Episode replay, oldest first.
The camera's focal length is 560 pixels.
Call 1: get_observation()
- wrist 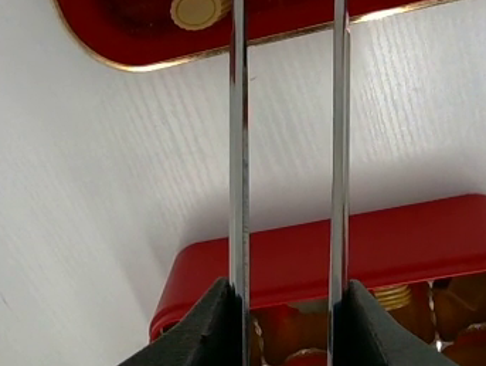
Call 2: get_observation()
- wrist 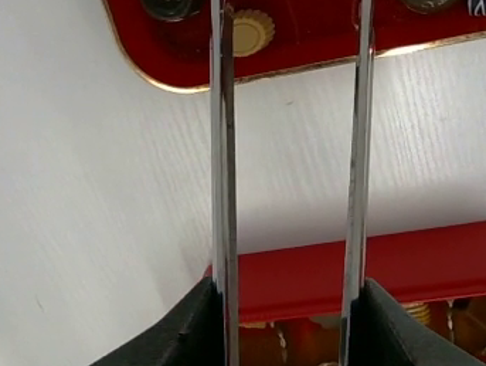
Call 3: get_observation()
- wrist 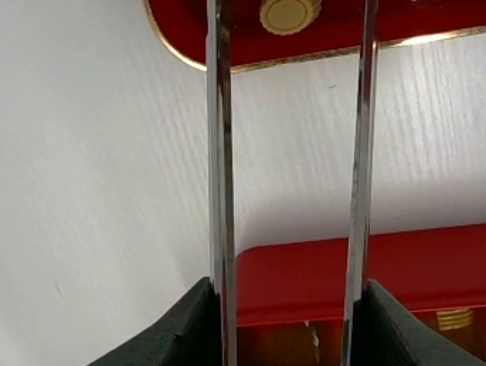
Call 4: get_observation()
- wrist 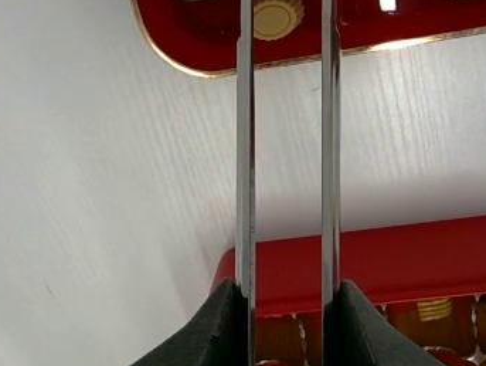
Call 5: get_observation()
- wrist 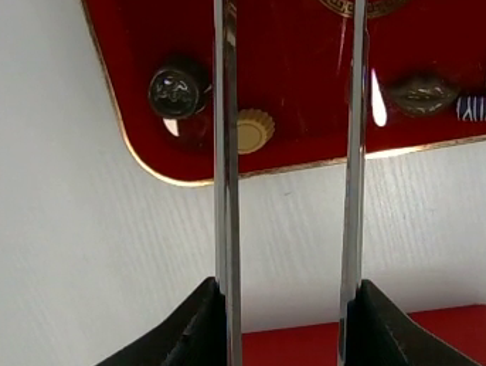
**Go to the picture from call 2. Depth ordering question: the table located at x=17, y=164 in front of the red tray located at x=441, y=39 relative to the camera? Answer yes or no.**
No

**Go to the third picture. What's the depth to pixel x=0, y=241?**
Roughly 32.9 centimeters

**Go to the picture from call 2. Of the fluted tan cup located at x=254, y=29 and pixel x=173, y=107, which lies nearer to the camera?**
The fluted tan cup located at x=254, y=29

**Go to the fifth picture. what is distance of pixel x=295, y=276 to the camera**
Roughly 29.8 centimeters

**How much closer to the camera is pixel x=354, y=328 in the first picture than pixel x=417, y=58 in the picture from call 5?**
13.9 centimeters

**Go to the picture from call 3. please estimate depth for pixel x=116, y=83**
Roughly 26.9 centimeters

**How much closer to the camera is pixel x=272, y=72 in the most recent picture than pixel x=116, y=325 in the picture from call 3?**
8.2 centimeters

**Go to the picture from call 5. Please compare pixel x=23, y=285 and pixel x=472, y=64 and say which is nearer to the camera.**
Pixel x=472, y=64

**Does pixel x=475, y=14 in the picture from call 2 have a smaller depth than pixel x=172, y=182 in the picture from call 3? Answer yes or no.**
Yes

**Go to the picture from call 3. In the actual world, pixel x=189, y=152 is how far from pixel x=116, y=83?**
Roughly 4.6 centimeters

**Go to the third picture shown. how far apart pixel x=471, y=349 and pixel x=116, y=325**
Roughly 20.7 centimeters

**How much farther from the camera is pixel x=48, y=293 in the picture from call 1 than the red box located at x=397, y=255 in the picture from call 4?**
6.9 centimeters

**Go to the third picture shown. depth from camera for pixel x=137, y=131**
Roughly 27.9 centimeters

